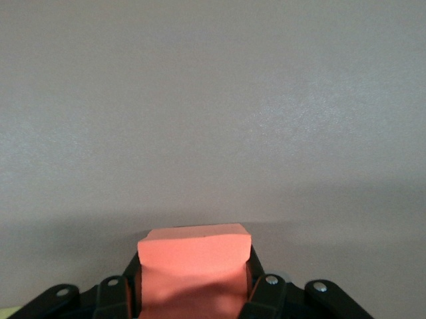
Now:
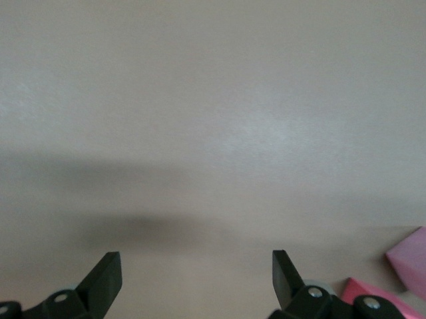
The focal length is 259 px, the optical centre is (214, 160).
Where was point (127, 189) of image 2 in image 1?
[330, 32]
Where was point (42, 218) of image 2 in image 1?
[236, 93]
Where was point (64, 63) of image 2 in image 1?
out of view
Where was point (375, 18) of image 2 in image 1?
out of view
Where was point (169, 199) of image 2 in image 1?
[386, 32]
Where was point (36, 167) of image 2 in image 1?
[212, 30]
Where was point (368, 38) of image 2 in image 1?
out of view
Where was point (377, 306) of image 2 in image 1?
on the gripper
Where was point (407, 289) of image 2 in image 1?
out of view
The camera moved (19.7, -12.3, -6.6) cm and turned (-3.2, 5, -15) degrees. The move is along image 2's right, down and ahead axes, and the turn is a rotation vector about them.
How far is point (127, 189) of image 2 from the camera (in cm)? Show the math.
Match in image 1: (330, 32)
Lens distortion: small
With the camera's turn undone = (330, 32) rotated by (3.2, -5, 15) degrees = (337, 51)
Disparity in x = 337 − 127 = 210 px
Pixels from centre = 337 − 214 = 123 px
Depth = (focal length × move right − pixels from centre × move ahead) ÷ disparity = (259 × 19.7 − 123 × (-6.6)) ÷ 210 = (5102.3 − (-811.8)) ÷ 210 = 5914.1 ÷ 210 = 28.2 cm
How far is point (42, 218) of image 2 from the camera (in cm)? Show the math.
Match in image 1: (236, 93)
Lens distortion: small
With the camera's turn undone = (236, 93) rotated by (3.2, -5, 15) degrees = (232, 83)
Disparity in x = 232 − 42 = 190 px
Pixels from centre = 232 − 214 = 18 px
Depth = (focal length × move right − pixels from centre × move ahead) ÷ disparity = (259 × 19.7 − 18 × (-6.6)) ÷ 190 = (5102.3 − (-118.8)) ÷ 190 = 5221.1 ÷ 190 = 27.5 cm
